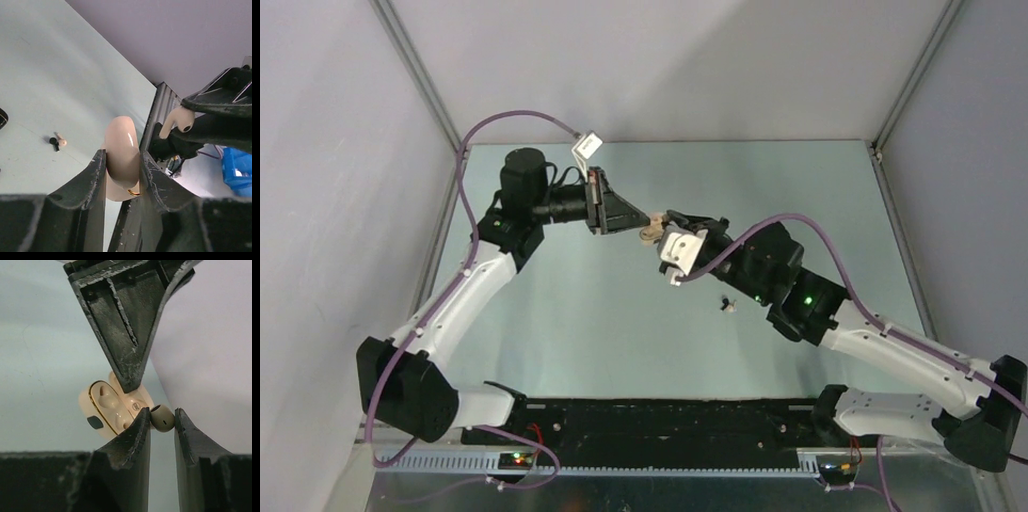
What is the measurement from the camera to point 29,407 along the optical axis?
18.04 inches

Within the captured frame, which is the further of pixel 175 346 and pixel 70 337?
pixel 175 346

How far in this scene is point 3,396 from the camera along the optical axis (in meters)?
0.439

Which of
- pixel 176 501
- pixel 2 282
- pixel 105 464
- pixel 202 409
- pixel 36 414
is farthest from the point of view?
pixel 202 409

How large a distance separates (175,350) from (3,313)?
459 mm

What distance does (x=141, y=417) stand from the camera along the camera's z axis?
0.122 m

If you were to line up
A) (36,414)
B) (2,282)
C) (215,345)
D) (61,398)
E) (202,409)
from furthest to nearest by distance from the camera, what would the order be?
(202,409) → (215,345) → (2,282) → (61,398) → (36,414)

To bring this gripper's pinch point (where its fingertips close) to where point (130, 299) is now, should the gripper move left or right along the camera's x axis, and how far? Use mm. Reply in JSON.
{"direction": "left", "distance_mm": 21}

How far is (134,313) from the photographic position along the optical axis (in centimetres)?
16.3

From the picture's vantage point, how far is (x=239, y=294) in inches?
22.34

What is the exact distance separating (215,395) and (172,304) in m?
0.320

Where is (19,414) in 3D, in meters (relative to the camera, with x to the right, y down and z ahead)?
(-0.188, 0.052, 0.442)

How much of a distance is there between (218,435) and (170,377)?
0.789ft

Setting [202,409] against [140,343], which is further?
[202,409]

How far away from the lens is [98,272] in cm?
14.9

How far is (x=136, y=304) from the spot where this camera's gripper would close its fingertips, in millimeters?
79

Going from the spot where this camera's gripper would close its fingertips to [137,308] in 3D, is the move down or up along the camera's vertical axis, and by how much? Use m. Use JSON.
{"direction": "up", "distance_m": 0.073}

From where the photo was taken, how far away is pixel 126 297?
161mm

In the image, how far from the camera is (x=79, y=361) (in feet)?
1.913

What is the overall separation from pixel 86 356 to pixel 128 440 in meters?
0.530

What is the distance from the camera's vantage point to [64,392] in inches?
20.44

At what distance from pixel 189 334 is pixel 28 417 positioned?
489mm

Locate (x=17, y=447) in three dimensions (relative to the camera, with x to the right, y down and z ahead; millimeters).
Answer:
(-180, 104, 417)

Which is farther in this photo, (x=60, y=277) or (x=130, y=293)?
(x=60, y=277)

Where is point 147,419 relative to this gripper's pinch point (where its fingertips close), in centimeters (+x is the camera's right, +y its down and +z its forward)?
(-1.3, 0.1, -2.4)

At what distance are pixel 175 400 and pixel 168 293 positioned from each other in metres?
0.606

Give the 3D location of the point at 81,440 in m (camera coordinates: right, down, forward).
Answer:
(-0.089, 0.113, 0.496)
